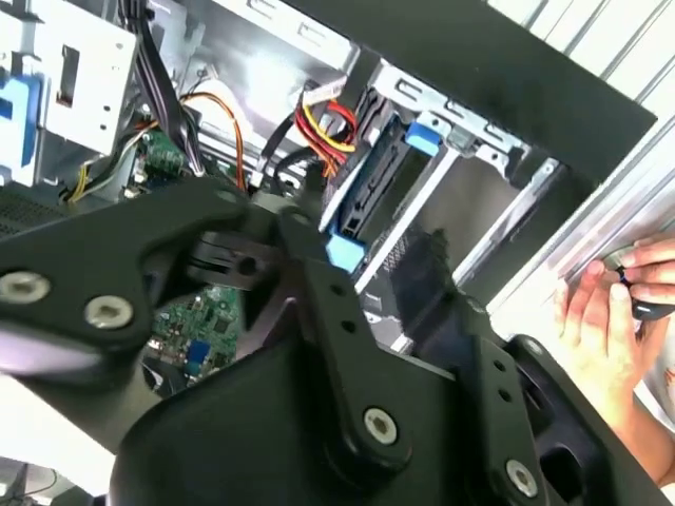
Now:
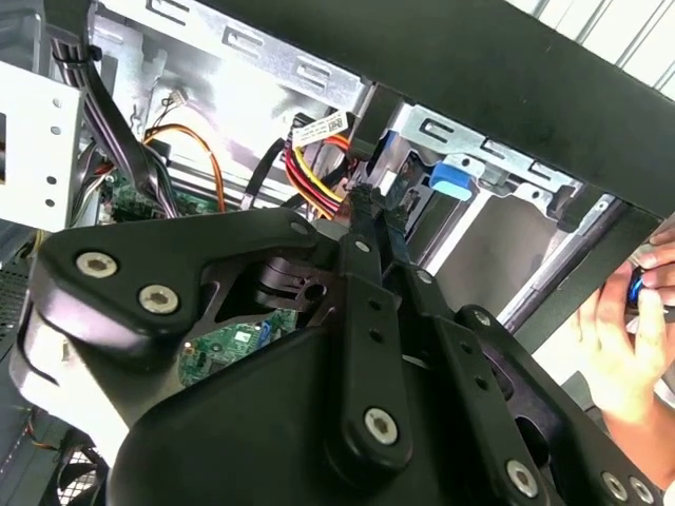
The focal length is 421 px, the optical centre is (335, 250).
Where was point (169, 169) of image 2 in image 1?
[198, 132]
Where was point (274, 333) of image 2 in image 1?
hidden
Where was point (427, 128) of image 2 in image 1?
[401, 87]
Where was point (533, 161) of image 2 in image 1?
[487, 123]
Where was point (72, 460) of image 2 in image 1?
hidden
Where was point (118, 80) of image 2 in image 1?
[163, 46]
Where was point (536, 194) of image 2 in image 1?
[494, 156]
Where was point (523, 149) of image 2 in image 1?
[477, 110]
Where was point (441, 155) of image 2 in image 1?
[413, 113]
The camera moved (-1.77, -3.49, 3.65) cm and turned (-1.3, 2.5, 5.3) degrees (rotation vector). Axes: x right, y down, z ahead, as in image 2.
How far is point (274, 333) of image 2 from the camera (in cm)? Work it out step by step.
Same point in image 1: hidden, so can't triangulate
Depth ≈ 37.3 cm
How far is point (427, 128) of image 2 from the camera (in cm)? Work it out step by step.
Same point in image 1: (401, 87)
Lens distortion: small
With the camera's turn undone = (401, 87) rotated by (1.3, -2.5, -5.3) degrees = (367, 72)
Parallax in x = 367 - 427 = -60 px
Pixels from centre = 367 - 335 = 32 px
Depth = (focal length · move right - pixels from centre · move ahead) / parallax = (421 · (-1.77) - 32 · 3.65) / (-60) = (-745.17 - 116.8) / (-60) = -861.97 / (-60) = 14.4 cm
